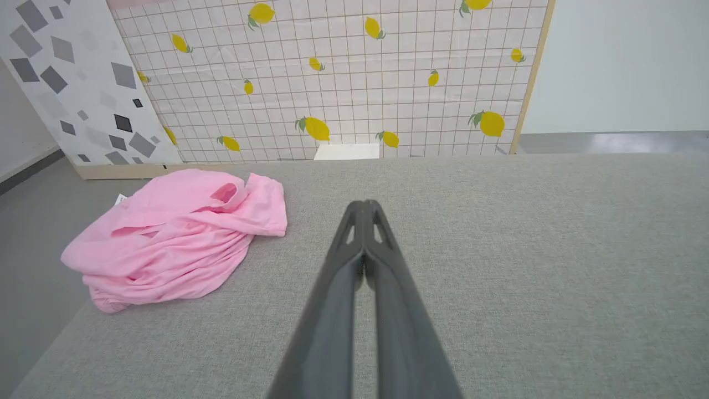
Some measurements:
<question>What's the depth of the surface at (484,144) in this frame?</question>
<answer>0.915 m or so.</answer>
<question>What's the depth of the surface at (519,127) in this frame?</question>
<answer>0.868 m or so.</answer>
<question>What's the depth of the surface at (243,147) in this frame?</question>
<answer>1.010 m or so.</answer>
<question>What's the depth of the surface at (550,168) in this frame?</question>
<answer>0.382 m or so.</answer>
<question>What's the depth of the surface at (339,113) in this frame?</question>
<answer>0.901 m or so.</answer>
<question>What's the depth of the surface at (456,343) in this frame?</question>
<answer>0.202 m or so.</answer>
